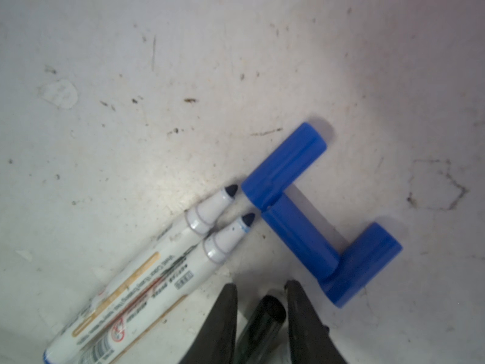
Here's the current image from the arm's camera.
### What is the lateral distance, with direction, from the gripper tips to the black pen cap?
It's 0.003 meters right.

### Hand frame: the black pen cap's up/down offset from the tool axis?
0.004 meters down in the tool frame.

